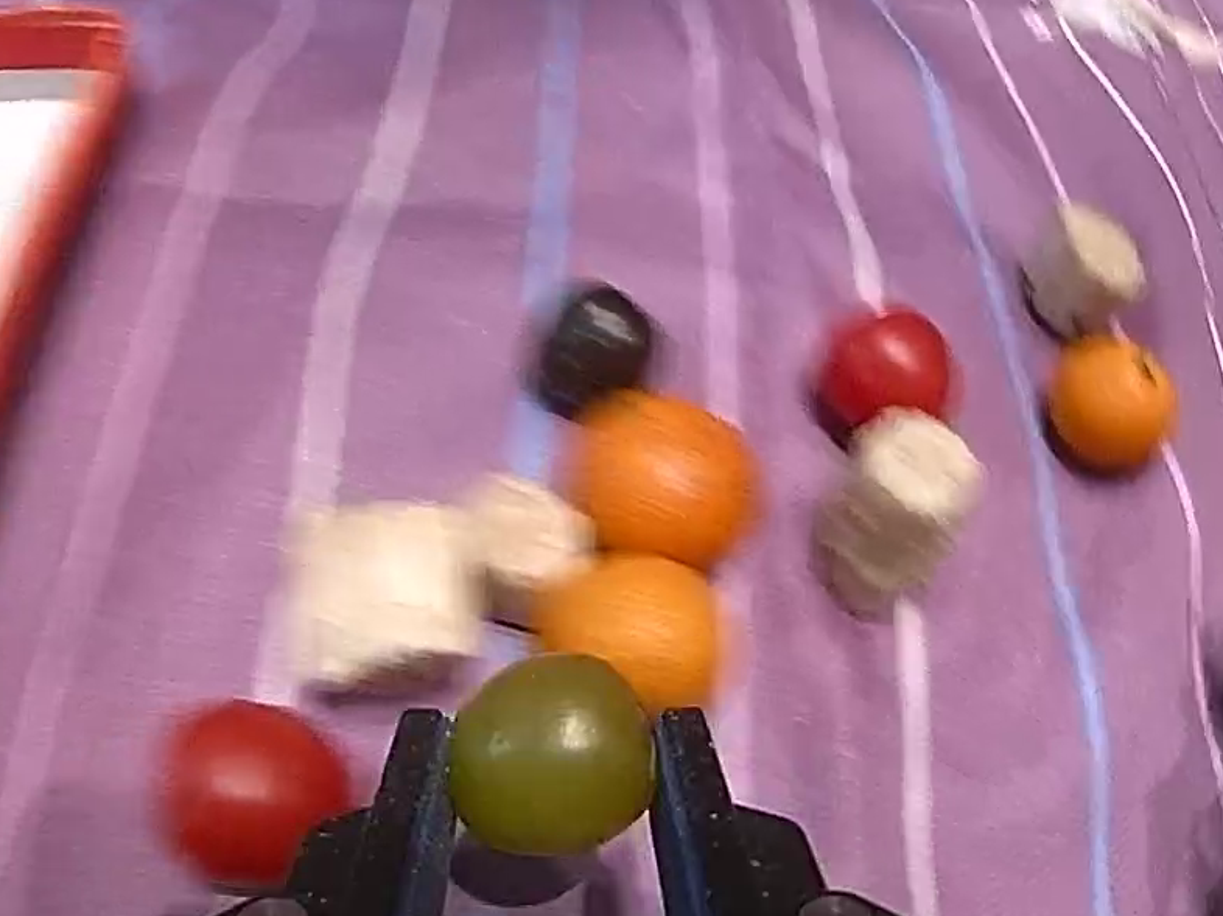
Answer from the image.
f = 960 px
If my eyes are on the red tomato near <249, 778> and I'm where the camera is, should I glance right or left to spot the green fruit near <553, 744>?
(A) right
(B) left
A
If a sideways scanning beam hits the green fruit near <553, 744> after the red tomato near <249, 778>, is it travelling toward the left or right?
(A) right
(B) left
A
